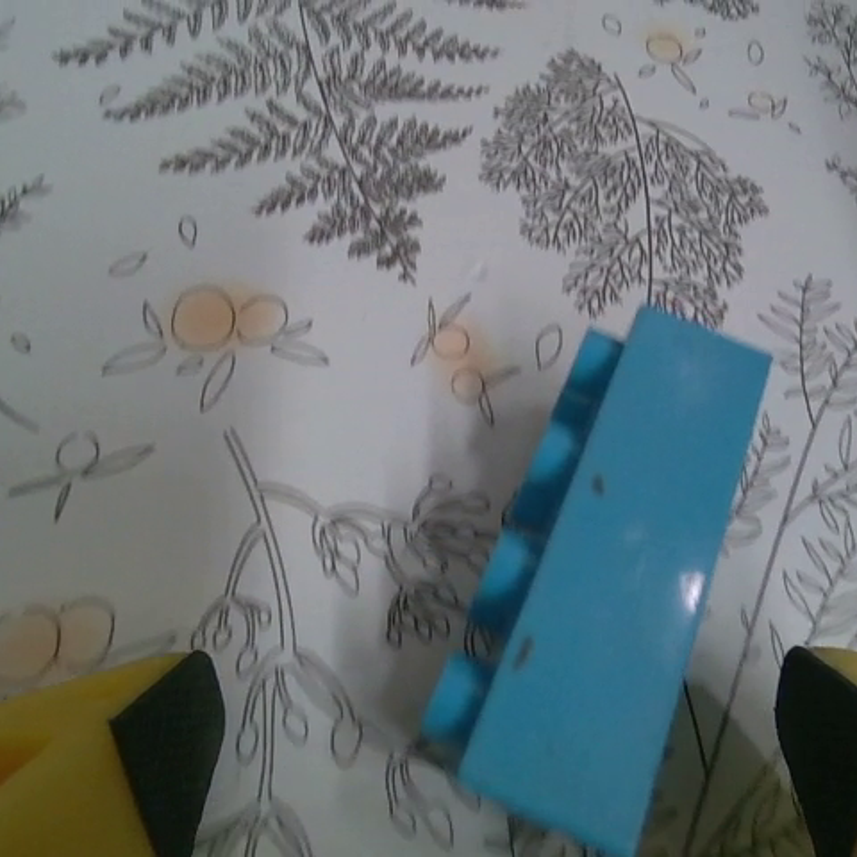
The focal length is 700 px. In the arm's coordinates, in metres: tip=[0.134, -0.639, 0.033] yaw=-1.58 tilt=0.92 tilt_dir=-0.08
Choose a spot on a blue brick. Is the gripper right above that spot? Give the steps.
Blue brick: at (622, 572)
Spot straight below the gripper: (497, 684)
Gap right in the image ≈ 0.012 m
Gap up in the image ≈ 0.009 m
Image right, in the arm's axes = (cos(yaw), sin(yaw)) = (cos(-1.58), sin(-1.58)) = (-0.009, -1.000)
Image up, in the arm's axes = (-sin(yaw), cos(yaw)) = (1.000, -0.009)
Move = gap right × image right + gap up × image up = 0.012 × (-0.009, -1.000) + 0.009 × (1.000, -0.009) = (0.009, -0.012) m
Target = tip + move = (0.134, -0.639) + (0.009, -0.012) = (0.143, -0.651) m
Distance to move = √(0.009² + (-0.012)²) = 0.015 m
Lined up (within 0.02 m)? 0.015 < 0.02, so yes
